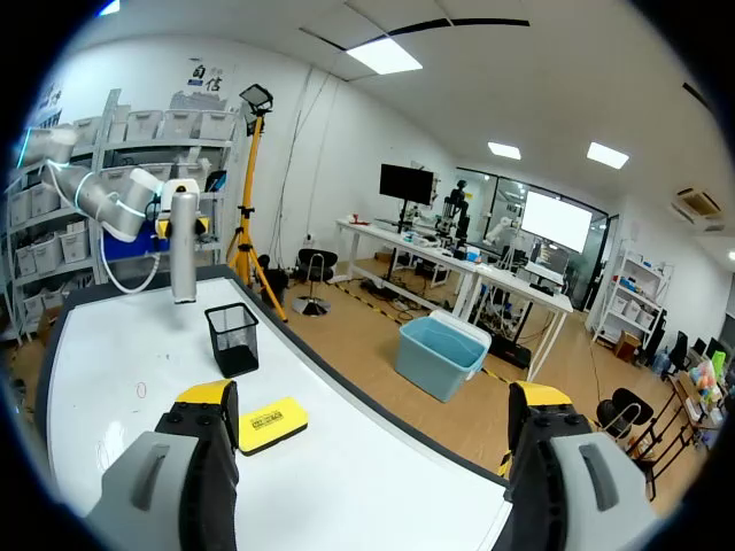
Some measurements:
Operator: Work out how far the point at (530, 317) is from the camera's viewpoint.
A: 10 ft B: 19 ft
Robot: A
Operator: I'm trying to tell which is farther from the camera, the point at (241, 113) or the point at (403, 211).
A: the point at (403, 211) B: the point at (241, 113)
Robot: A
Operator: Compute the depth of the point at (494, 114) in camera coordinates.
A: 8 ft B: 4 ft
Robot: A
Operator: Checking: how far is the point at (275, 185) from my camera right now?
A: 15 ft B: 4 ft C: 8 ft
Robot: C
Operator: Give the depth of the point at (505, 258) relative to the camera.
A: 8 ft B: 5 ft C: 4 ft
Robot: A
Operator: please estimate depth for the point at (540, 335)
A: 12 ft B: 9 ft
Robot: B
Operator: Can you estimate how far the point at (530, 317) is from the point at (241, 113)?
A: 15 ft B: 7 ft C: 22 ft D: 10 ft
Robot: A
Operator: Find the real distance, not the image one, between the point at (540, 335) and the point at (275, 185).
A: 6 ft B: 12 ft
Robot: B
